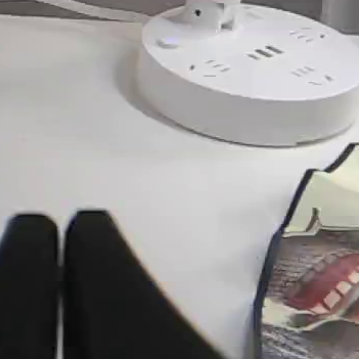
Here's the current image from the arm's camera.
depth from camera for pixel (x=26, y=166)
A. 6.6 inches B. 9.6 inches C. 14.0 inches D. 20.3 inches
D
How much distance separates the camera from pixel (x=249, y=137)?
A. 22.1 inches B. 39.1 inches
A
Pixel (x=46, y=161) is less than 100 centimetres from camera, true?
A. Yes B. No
A
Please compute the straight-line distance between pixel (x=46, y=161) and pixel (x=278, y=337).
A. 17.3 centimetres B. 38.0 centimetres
A
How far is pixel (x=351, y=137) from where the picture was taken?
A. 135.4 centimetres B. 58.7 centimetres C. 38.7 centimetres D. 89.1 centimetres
B
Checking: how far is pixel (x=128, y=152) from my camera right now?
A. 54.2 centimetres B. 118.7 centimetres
A
